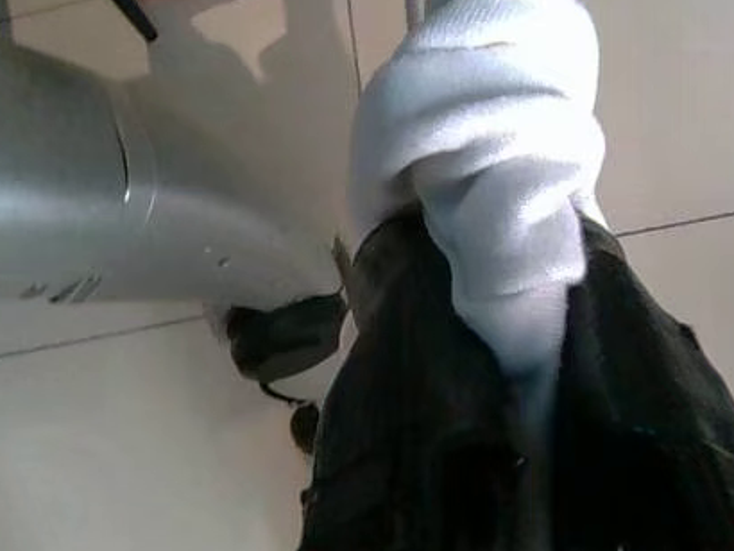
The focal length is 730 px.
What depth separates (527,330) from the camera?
0.067m

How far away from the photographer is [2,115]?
268 millimetres

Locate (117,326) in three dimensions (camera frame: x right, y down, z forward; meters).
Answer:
(-0.298, 0.063, 0.897)

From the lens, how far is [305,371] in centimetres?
49.2

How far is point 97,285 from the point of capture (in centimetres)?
32.7

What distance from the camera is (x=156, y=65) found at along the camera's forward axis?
3.311ft

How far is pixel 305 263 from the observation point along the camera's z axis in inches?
16.68

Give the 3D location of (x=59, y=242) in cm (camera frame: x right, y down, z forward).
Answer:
(-11.8, -1.2, 29.3)

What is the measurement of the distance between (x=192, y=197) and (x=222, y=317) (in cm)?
13.0

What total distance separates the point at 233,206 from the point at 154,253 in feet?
0.151

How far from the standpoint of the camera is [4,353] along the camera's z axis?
3.072 feet

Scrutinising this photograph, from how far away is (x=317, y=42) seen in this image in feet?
3.090

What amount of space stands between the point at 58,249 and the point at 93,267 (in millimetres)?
22

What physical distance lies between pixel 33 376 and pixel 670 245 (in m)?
0.765

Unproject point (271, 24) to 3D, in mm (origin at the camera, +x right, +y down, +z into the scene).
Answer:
(-122, -329, 980)

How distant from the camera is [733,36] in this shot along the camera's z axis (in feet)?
2.868
